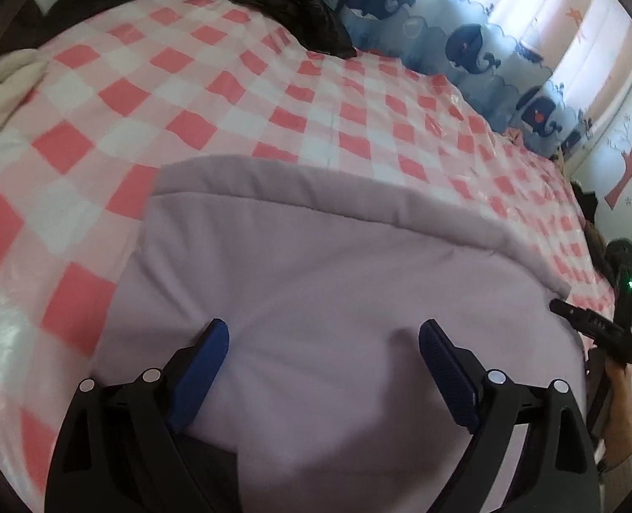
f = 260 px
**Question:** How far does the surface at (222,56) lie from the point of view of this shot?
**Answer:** 0.306 metres.

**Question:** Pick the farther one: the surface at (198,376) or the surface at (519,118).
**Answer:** The surface at (519,118).

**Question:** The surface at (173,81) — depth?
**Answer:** 0.248 metres.

